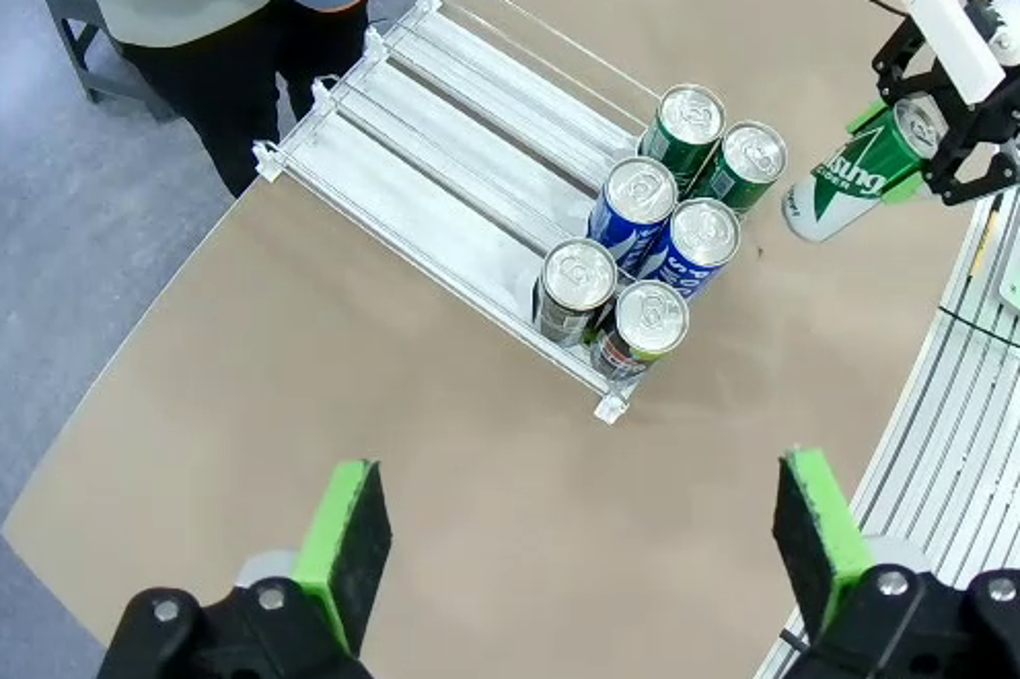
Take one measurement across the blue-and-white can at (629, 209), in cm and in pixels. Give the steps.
Actual size ≈ 4.8 cm
Endpoints: (601, 192), (661, 228)
Apparent size = √((661 − 601)² + (228 − 192)²) = 70 px
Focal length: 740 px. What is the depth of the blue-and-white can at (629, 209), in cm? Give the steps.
Distance = focal length × actual size / apparent size = 740 × 4.8 / 70 = 50.7 cm
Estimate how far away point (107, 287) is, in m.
1.392
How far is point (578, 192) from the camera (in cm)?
65.3
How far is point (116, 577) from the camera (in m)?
0.479
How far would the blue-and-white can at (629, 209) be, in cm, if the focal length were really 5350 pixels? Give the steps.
Distance = focal length × actual size / apparent size = 5350 × 4.8 / 70 = 366.9 cm
